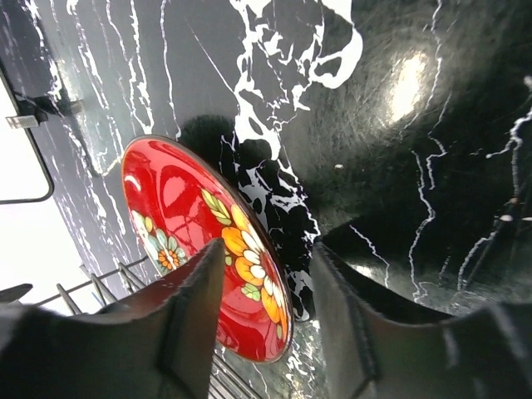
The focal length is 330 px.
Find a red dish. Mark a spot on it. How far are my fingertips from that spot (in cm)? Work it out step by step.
Where the fingertips would meet: pixel (265, 245), depth ≈ 14.9 cm
Red dish: pixel (181, 205), depth ≈ 21.4 cm
Forward = object depth - fingertip depth = 21.4 - 14.9 = 6.5 cm
Right of the fingertips ≈ -5.6 cm
Down from the fingertips ≈ -1.8 cm
Distance = √(forward² + right² + down²) = √(6.5² + (-5.6)² + (-1.8)²) = 8.8 cm
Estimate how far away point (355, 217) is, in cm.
12.7
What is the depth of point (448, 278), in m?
0.111
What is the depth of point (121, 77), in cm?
20.6
